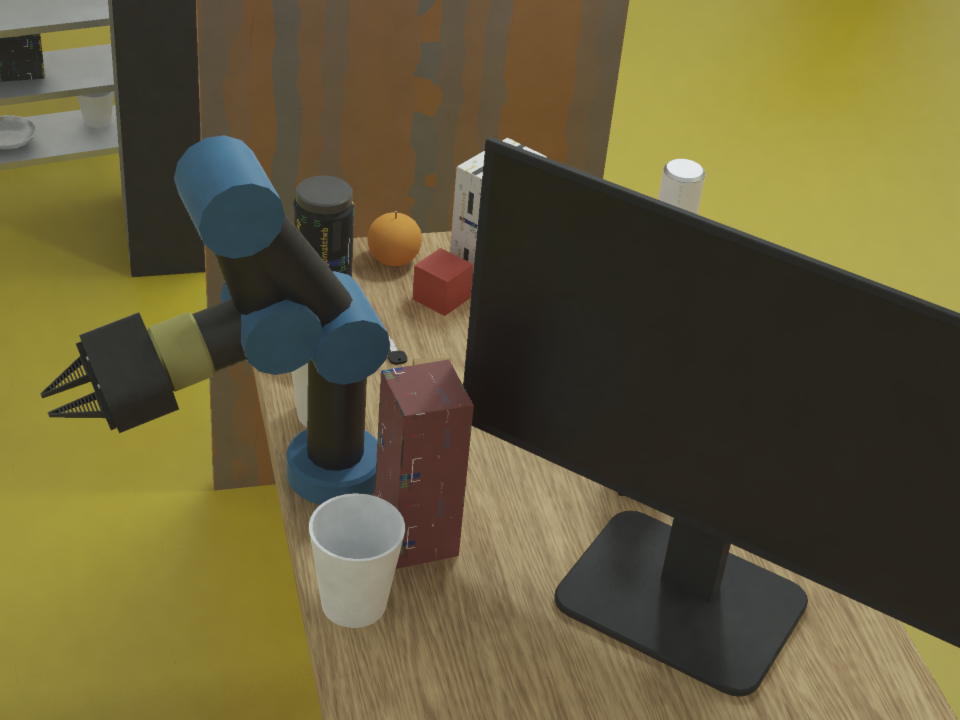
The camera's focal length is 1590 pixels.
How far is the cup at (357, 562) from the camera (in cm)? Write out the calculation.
Real size ≈ 12.8 cm
Opposite edges: (357, 494), (357, 627)
Size in the image = 627 - 494 = 133 px
Distance = focal length × real size / size in the image = 1590 × 12.8 / 133 = 153.0 cm
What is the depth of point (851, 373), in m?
1.344
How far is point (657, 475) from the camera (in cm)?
152.2
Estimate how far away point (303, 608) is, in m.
1.563
